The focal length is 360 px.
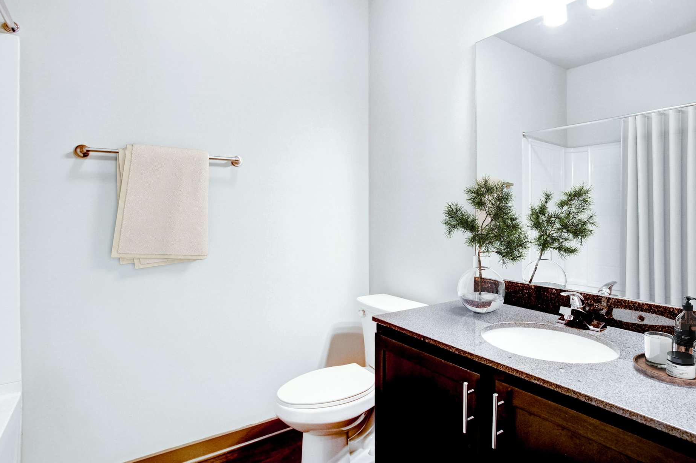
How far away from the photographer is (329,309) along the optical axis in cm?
214

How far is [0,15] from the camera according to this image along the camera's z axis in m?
1.31

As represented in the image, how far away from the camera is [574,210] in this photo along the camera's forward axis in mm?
1220

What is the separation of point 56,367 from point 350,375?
3.98ft

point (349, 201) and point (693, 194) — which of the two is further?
point (349, 201)

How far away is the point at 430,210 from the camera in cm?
180

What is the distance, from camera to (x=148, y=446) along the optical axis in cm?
165

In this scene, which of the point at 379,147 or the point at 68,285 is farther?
the point at 379,147

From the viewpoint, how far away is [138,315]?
161 cm

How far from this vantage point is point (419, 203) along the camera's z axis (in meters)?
1.87

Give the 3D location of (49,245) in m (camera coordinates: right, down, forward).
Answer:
(-1.20, 0.05, 1.45)

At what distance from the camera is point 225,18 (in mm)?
1783

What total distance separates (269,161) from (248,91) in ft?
1.21

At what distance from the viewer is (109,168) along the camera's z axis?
5.06 ft

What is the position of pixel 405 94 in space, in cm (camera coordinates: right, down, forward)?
(31, -75, 194)

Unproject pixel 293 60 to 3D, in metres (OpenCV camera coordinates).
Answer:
(-0.30, -0.95, 1.98)

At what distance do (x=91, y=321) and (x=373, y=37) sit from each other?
2116 millimetres

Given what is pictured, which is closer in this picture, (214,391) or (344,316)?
(214,391)

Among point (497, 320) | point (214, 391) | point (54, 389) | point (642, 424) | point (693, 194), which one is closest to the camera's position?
point (642, 424)

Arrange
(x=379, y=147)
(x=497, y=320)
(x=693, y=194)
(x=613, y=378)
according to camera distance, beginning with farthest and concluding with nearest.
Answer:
(x=379, y=147), (x=497, y=320), (x=693, y=194), (x=613, y=378)

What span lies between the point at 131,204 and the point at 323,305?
44.1 inches

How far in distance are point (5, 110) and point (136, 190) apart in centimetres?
49

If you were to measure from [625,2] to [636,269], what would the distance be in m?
0.83
